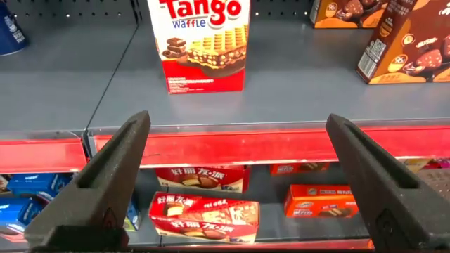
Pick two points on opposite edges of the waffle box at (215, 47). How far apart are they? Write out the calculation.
Actual span ≈ 9.2 cm
Opposite edges: (157, 47), (247, 47)
Span in the image = 247 − 157 = 90 px
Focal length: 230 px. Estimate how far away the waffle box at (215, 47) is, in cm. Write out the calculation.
Depth = focal length × actual span ÷ span in the image = 230 × 9.2 ÷ 90 = 23.5 cm
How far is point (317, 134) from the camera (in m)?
0.248
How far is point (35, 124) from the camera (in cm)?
23.7
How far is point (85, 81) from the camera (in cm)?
29.2
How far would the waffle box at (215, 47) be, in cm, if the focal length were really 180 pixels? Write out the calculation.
Depth = focal length × actual span ÷ span in the image = 180 × 9.2 ÷ 90 = 18.4 cm
